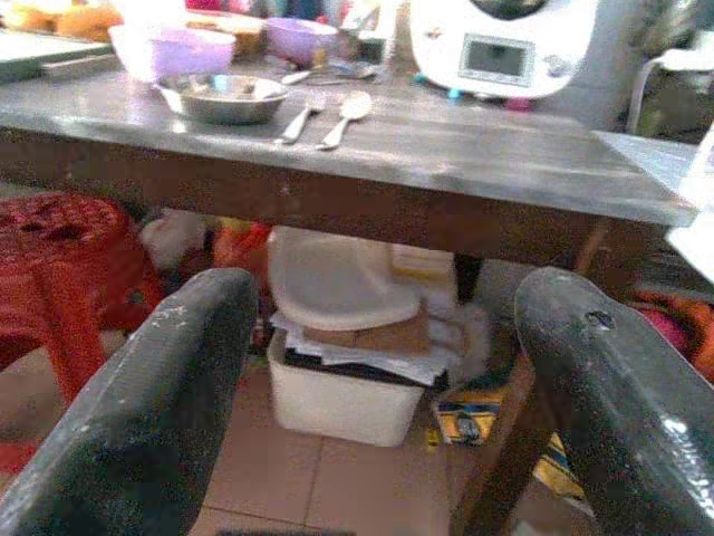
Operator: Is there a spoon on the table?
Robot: Yes, a spoon is lying on the table next to a fork.
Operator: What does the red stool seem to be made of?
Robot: The red stool seems to be made of plastic.
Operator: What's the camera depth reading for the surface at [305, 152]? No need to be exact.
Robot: The depth is 431 mm.
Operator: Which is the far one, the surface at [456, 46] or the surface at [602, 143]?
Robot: The surface at [456, 46] is the more distant one.
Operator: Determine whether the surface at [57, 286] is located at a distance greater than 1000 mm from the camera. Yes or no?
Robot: No
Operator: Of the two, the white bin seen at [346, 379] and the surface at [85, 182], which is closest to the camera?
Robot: Looks like the surface at [85, 182].
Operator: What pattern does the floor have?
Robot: Square tiles with grout lines
